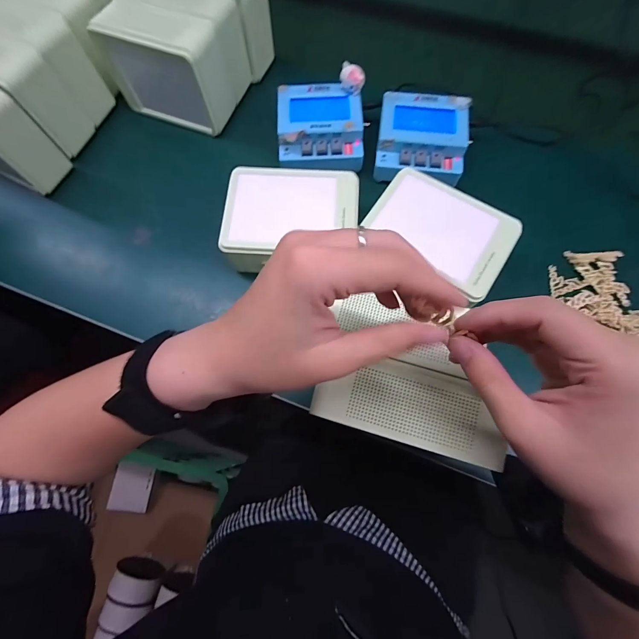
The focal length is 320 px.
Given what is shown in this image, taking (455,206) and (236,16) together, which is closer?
(455,206)

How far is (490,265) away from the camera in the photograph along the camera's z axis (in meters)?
0.311

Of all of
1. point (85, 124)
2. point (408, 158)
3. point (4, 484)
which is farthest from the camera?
point (85, 124)

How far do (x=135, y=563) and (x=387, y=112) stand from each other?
94.0 cm

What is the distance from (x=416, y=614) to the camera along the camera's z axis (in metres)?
0.229

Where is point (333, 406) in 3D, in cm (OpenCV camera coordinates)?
(1.0, 6.2, 22.9)

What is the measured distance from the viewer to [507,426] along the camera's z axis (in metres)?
0.156

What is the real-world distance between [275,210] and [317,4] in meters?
0.499

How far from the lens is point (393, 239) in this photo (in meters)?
0.149

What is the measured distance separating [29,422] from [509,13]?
790 millimetres

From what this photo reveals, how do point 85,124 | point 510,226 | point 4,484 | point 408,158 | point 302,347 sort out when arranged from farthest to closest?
point 85,124
point 408,158
point 510,226
point 4,484
point 302,347

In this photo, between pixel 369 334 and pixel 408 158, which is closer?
pixel 369 334

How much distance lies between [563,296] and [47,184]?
2.046ft

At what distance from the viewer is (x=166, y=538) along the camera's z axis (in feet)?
2.525

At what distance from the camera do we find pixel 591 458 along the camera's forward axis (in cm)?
14.0

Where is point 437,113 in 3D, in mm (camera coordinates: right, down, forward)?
(140, -244, 383)

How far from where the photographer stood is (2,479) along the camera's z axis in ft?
0.655

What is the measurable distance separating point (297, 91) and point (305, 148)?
0.075 meters

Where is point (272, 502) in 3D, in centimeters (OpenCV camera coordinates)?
(-5.9, 23.0, 40.5)

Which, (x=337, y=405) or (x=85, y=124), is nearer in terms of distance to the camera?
(x=337, y=405)

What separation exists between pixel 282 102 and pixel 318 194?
14.5 cm

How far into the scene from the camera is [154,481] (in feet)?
2.633

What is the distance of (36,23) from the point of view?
0.363 meters
